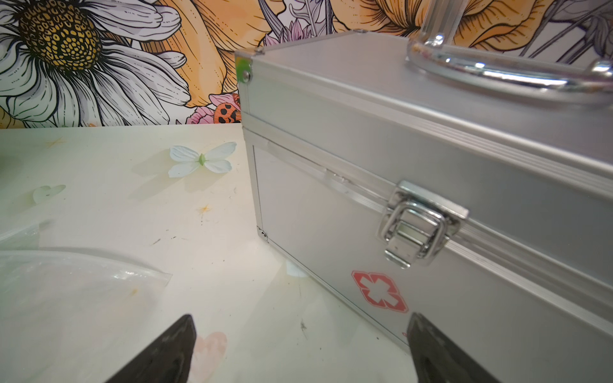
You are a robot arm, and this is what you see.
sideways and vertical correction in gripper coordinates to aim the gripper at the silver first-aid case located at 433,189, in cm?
Right 5.6 cm, up 5.1 cm.

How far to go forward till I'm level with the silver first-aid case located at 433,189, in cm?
About 2.2 cm.

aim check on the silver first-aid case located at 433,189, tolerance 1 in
No.

